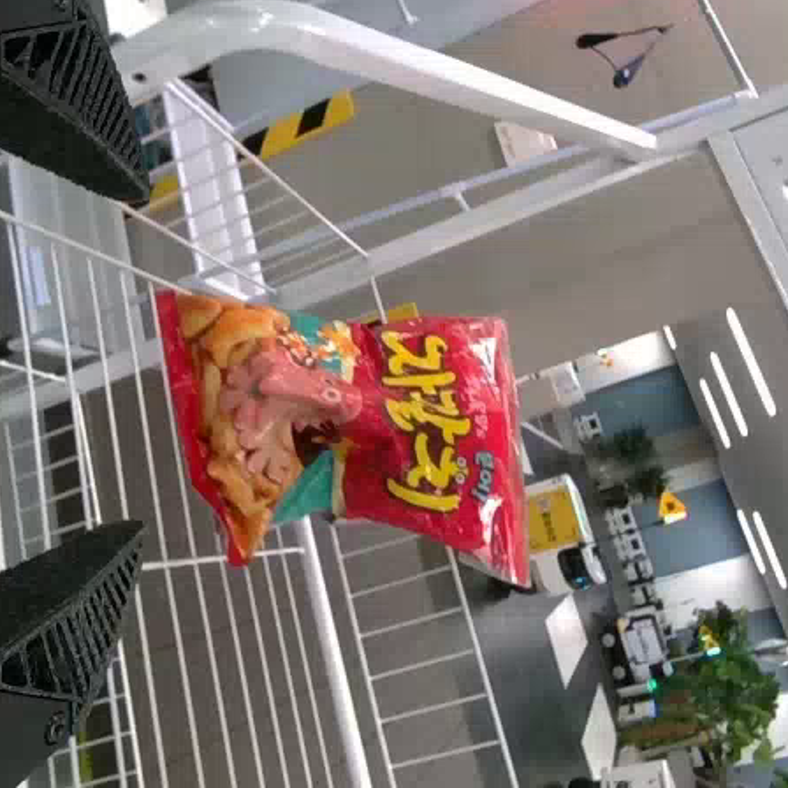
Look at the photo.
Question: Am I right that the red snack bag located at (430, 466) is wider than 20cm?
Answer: No.

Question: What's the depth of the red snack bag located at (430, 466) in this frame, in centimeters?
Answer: I'd estimate 37.5cm.

